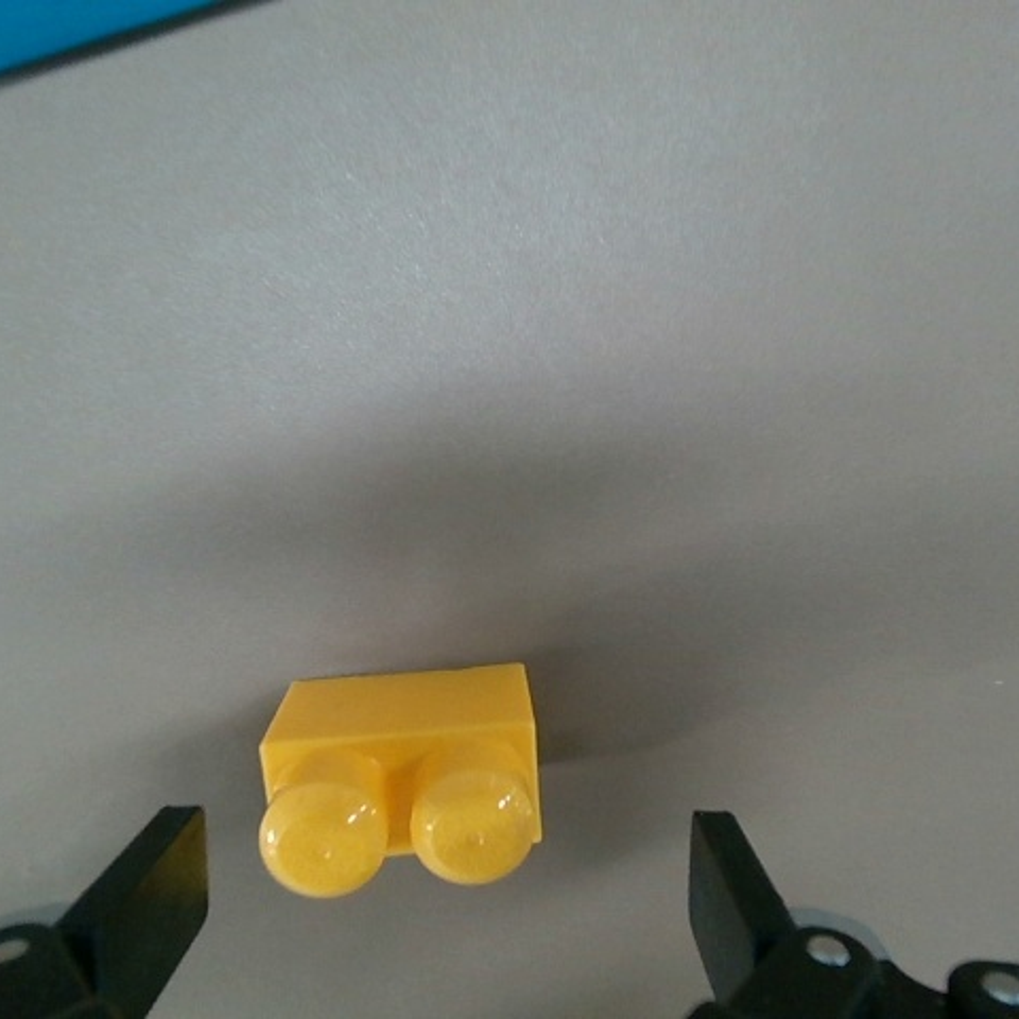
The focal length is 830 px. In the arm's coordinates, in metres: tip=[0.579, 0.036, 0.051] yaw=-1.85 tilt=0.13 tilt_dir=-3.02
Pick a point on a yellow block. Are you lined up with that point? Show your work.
Yellow block: at (404, 763)
Spot straight below the gripper: (451, 821)
Error right in the image ≈ -0.010 m
Error up in the image ≈ 0.005 m
Image right, in the arm's axes = (cos(yaw), sin(yaw)) = (cos(-1.85), sin(-1.85)) = (-0.276, -0.961)
Image up, in the arm's axes = (-sin(yaw), cos(yaw)) = (0.961, -0.276)
Move = error right × image right + error up × image up = -0.010 × (-0.276, -0.961) + 0.005 × (0.961, -0.276) = (0.008, 0.008) m
Goal = tip + move = (0.579, 0.036) + (0.008, 0.008) = (0.587, 0.044) m
Length of the move = √(0.008² + 0.008²) = 0.011 m
Lined up (within 0.02 m)? 0.011 < 0.02, so yes
